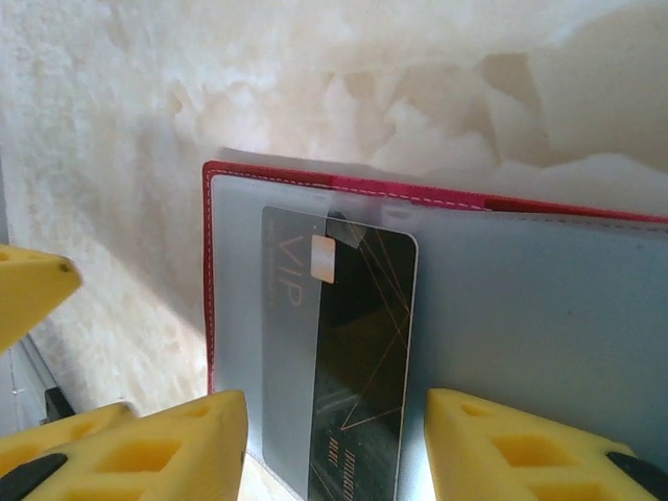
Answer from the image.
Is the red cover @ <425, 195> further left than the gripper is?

no

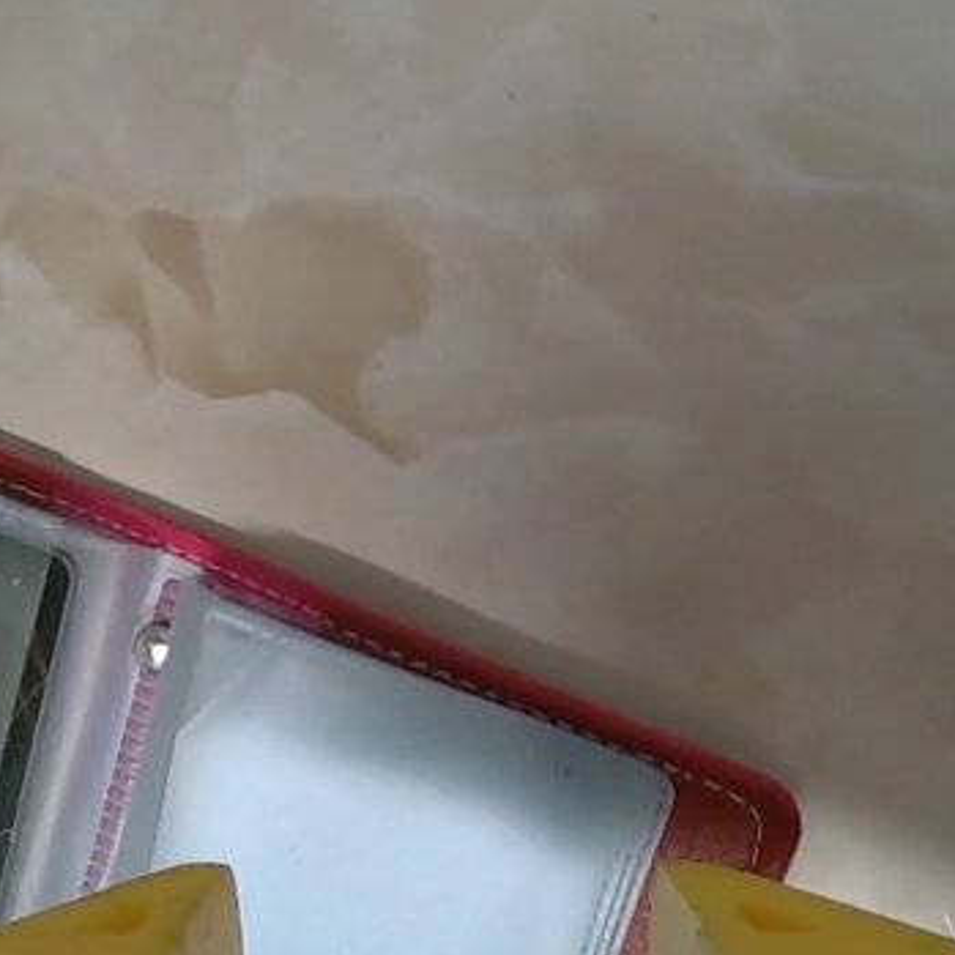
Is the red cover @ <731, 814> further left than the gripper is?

no

